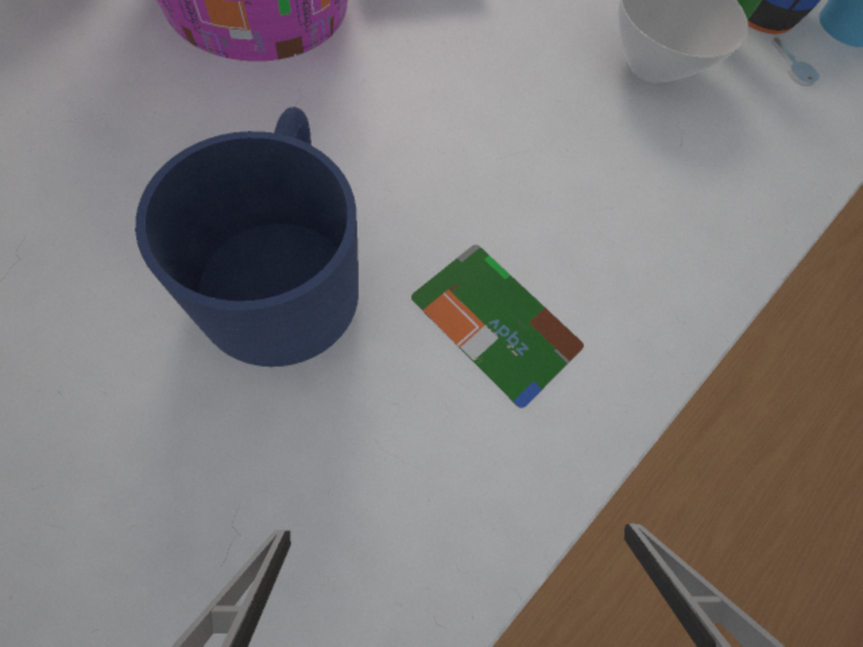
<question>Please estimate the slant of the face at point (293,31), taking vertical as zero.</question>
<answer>5 deg</answer>
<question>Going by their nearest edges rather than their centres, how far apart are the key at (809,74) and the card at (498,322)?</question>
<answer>29.4 centimeters</answer>
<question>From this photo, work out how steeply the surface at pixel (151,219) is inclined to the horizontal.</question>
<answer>88 deg</answer>
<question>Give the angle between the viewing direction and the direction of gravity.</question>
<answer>24 deg</answer>
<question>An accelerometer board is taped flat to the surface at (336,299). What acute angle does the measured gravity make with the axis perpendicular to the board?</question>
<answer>90 deg</answer>
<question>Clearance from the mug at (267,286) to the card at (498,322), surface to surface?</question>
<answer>2.9 centimeters</answer>
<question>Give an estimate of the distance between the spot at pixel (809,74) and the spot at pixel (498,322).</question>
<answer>33.3 centimeters</answer>
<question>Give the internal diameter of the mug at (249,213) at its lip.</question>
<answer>7.9 centimeters</answer>
